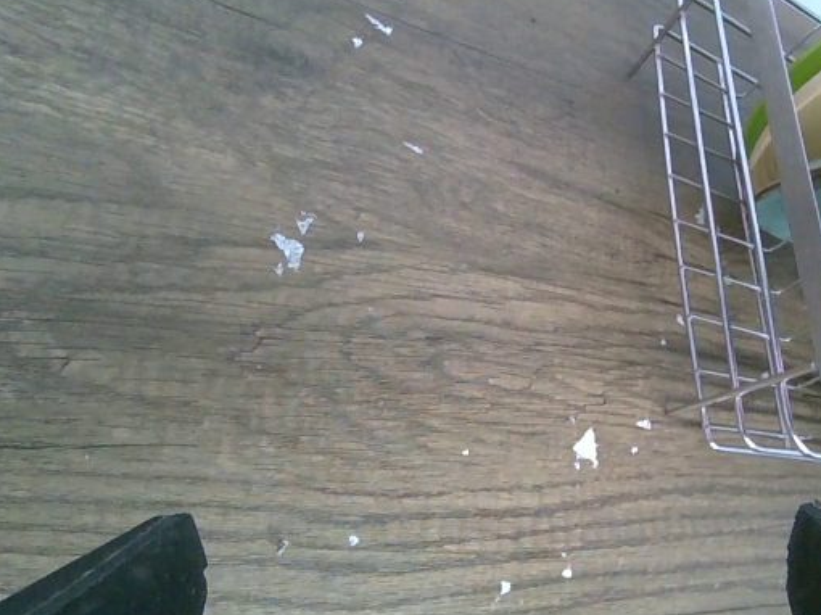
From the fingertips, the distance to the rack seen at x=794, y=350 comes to 389 mm.
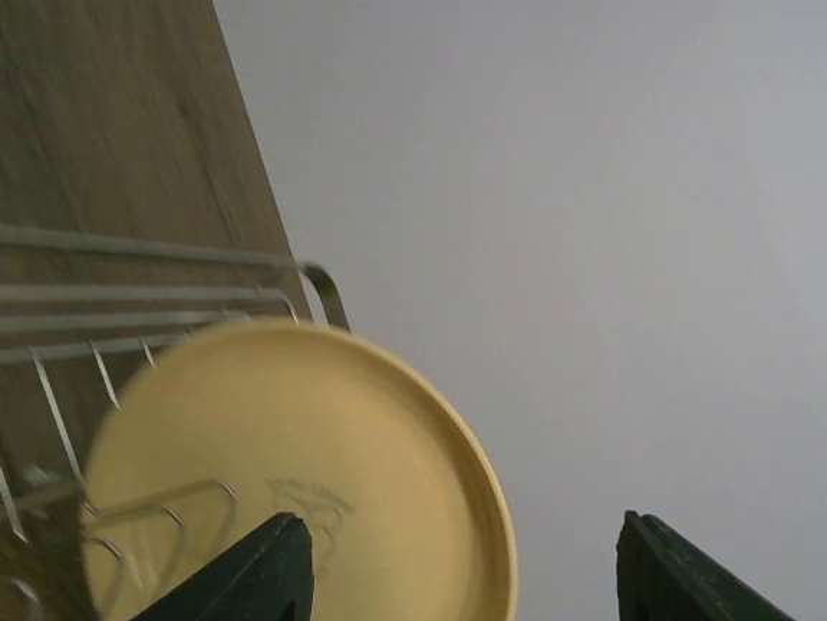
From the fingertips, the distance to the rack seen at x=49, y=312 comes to 292 mm.
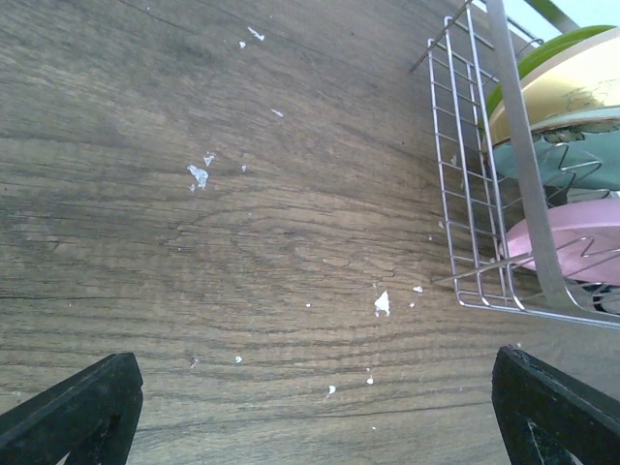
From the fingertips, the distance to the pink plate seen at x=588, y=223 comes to 247 mm.
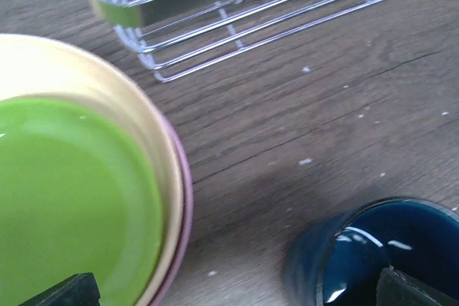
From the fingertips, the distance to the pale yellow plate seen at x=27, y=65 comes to 191 mm.
